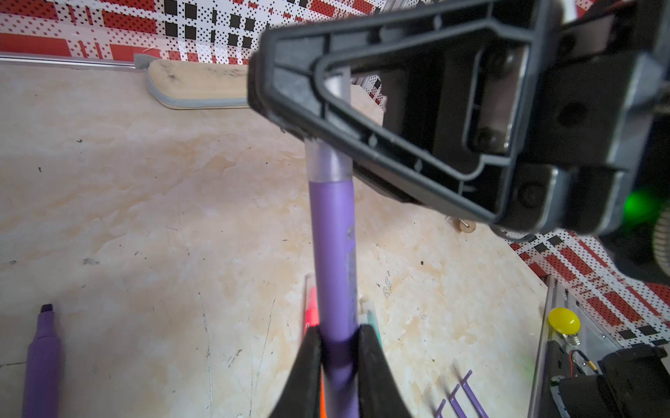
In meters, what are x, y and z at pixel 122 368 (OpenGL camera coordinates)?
(-0.167, -0.117, -0.182)

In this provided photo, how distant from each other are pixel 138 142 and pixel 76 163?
0.203 feet

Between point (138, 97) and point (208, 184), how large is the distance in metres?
0.169

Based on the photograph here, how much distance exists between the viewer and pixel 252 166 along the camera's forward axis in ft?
1.168

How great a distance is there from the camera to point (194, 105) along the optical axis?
354 millimetres

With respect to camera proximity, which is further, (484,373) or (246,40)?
(246,40)

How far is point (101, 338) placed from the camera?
0.610ft

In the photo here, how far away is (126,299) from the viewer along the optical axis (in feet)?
0.677

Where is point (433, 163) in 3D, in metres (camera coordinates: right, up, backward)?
(0.027, 0.011, -0.067)

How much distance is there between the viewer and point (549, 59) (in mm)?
68

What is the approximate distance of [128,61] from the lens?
0.403m

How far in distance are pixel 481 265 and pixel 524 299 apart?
0.355 feet

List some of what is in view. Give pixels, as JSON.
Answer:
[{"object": "purple pen", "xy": [332, 253]}]

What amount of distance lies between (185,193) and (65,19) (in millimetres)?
309

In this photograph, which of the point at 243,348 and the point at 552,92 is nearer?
the point at 552,92

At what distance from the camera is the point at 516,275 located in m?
0.506

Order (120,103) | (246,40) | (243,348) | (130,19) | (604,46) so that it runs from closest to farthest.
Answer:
1. (604,46)
2. (243,348)
3. (120,103)
4. (130,19)
5. (246,40)

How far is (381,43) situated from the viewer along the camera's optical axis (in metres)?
0.060
